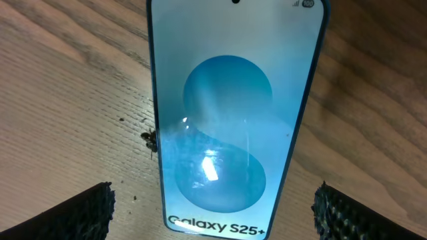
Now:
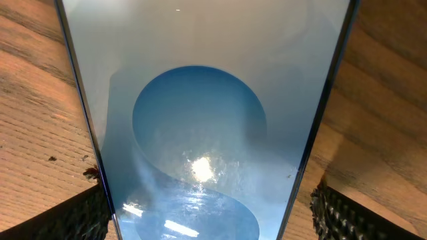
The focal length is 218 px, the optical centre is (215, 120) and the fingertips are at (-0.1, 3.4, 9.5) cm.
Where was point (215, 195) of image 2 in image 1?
[234, 149]
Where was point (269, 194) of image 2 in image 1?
[272, 150]
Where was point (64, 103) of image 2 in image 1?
[137, 79]
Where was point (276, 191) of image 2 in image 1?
[277, 147]
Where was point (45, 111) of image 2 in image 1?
[124, 84]
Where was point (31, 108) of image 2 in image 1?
[115, 81]
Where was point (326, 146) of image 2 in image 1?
[315, 117]
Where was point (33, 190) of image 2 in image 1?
[102, 144]
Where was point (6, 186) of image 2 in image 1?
[85, 140]
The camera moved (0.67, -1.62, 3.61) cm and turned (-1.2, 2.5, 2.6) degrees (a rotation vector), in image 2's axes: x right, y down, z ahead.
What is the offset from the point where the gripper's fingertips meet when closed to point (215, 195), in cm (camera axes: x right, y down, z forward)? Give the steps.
Same point in image 1: (234, 149)
Lens distortion: small
Corrected for the turn = (234, 149) rotated by (1.2, -2.5, -2.6) degrees = (226, 144)
Parallax in y = 144 - 195 = -51 px
Pixels from centre = 144 - 120 = 24 px
Depth = (focal length × move down - pixels from centre × move ahead) / parallax = (218 × (-1.62) - 24 × 3.61) / (-51) = (-353.16 - 86.64) / (-51) = -439.8 / (-51) = 8.6 cm
Right of the camera = (x - centre x) × depth / focal length = (215 - 215) × 8.6 / 218 = 0.0 cm
Down from the camera = (y - centre y) × depth / focal length = (195 - 120) × 8.6 / 218 = 3.0 cm
From the fingertips = (right, down, depth) - fingertips = (0.0, 3.0, 8.6) - (-0.1, 3.4, 9.5) = (0.1, -0.4, -0.9) cm
Between the fingers? yes
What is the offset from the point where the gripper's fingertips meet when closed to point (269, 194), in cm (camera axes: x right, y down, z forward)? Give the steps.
Same point in image 1: (272, 150)
Lens distortion: small
Corrected for the turn = (272, 150) rotated by (1.2, -2.5, -2.6) degrees = (263, 143)
Parallax in y = 143 - 194 = -51 px
Pixels from centre = 143 - 120 = 23 px
Depth = (focal length × move down - pixels from centre × move ahead) / parallax = (218 × (-1.62) - 23 × 3.61) / (-51) = (-353.16 - 83.03) / (-51) = -436.19 / (-51) = 8.6 cm
Right of the camera = (x - centre x) × depth / focal length = (269 - 215) × 8.6 / 218 = 2.1 cm
Down from the camera = (y - centre y) × depth / focal length = (194 - 120) × 8.6 / 218 = 2.9 cm
From the fingertips = (right, down, depth) - fingertips = (2.1, 2.9, 8.6) - (-0.1, 3.4, 9.5) = (2.2, -0.5, -0.9) cm
Between the fingers? maybe
